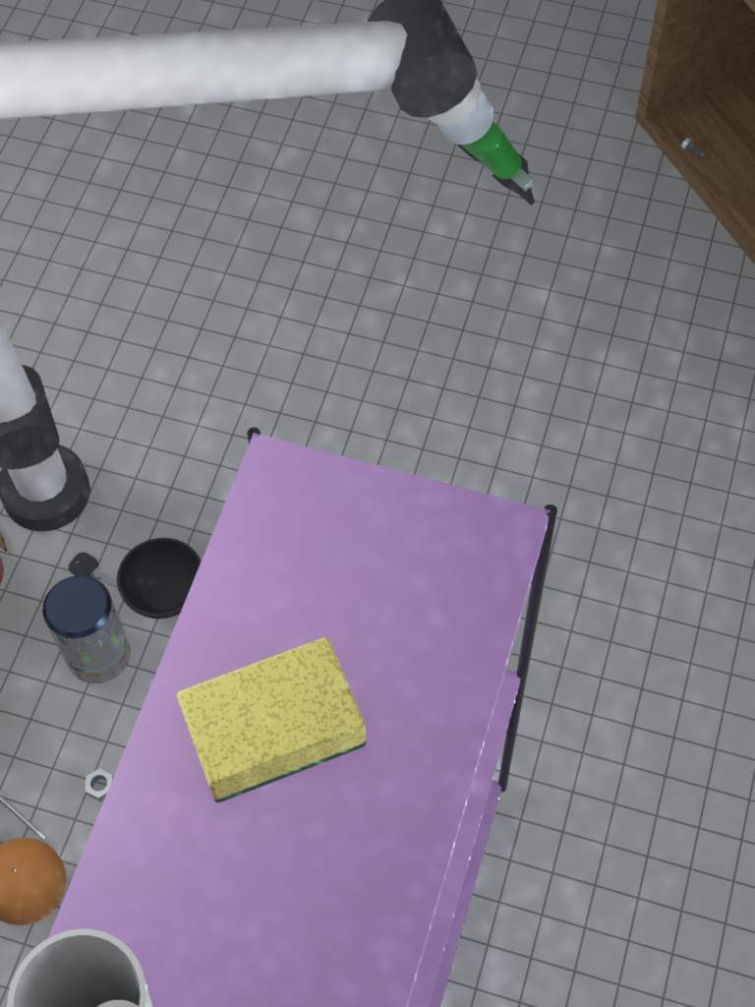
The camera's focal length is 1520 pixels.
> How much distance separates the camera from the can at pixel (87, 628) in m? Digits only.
1.44
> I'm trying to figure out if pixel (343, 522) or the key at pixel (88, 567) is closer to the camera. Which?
pixel (343, 522)
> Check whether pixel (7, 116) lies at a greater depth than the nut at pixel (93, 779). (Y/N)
N
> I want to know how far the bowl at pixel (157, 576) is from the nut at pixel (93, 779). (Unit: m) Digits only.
0.23
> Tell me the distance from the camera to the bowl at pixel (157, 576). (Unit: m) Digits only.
1.59
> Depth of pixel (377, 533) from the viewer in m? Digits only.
0.98
